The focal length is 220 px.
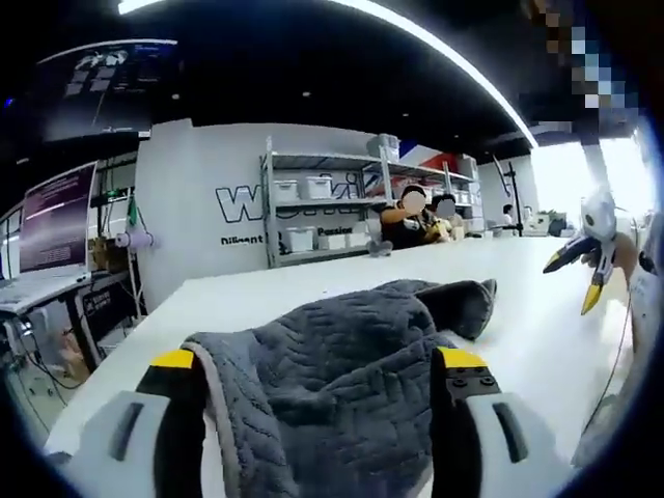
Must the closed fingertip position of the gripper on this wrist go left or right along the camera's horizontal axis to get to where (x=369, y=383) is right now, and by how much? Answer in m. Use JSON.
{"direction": "right", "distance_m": 0.041}

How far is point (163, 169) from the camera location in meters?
2.044

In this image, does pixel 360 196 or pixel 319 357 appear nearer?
pixel 319 357

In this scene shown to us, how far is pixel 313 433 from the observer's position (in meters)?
0.127

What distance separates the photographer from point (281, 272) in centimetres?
95.1

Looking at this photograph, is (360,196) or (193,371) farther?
(360,196)

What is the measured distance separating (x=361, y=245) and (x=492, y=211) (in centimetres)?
429.5

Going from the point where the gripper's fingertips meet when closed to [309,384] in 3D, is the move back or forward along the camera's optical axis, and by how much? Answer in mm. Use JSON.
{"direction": "forward", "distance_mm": 61}

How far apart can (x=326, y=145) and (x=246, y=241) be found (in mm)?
1795

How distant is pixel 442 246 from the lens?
1.262 m

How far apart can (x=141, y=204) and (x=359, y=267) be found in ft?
8.618

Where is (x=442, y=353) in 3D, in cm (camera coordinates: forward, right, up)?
(9.2, 5.9, -5.2)

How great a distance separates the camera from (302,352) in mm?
219

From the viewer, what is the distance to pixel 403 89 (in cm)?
231.9

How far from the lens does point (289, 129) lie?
2785 mm

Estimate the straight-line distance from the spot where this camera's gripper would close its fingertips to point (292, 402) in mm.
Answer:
89

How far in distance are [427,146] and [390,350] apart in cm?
489.8

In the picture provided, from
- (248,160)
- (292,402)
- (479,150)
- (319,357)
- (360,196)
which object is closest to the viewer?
(292,402)

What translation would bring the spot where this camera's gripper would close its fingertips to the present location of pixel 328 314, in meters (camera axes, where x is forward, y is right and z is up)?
(0.135, 0.005, -0.027)

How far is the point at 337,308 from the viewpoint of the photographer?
26.5 centimetres

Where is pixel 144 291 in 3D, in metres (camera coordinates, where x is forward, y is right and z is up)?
(1.848, -2.090, -0.458)

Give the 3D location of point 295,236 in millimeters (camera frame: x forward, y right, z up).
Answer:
(2405, -345, 167)

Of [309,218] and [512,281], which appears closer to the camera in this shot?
[512,281]

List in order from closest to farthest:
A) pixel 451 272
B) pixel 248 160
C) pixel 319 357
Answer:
pixel 319 357 < pixel 451 272 < pixel 248 160

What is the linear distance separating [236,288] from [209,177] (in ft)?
7.455

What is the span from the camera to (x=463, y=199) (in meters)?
3.549

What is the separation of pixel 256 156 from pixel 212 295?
2.497 meters
